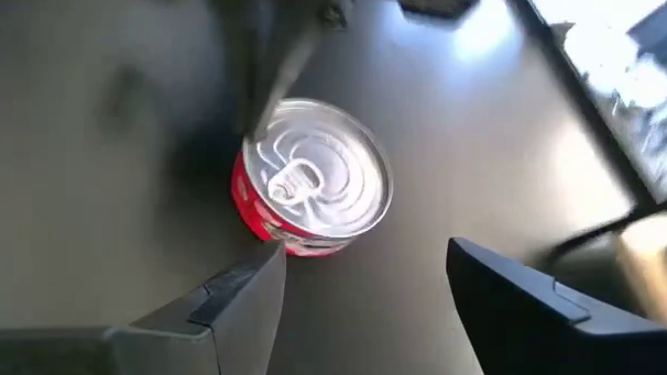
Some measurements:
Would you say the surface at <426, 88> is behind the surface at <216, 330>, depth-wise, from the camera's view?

yes

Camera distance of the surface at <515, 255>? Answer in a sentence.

From the lens, the surface at <515, 255> is about 10.4 in away.

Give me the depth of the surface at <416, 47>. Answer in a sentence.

The range from the camera to the surface at <416, 47> is 13.8 in.

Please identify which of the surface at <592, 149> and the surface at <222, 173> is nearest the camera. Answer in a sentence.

When the surface at <592, 149> and the surface at <222, 173> are compared by distance to the camera, the closer is the surface at <222, 173>.

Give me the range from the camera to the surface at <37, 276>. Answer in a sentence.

Seen from the camera, the surface at <37, 276> lies at a depth of 5.6 in.

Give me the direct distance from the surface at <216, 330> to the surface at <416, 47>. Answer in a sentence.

The distance separating the surface at <216, 330> and the surface at <416, 47> is roughly 13.7 in.

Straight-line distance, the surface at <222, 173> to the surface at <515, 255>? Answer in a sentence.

The surface at <222, 173> and the surface at <515, 255> sit about 8.5 in from each other.

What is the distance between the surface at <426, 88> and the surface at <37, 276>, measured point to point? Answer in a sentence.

A straight line from the surface at <426, 88> to the surface at <37, 276> would be 11.7 in long.

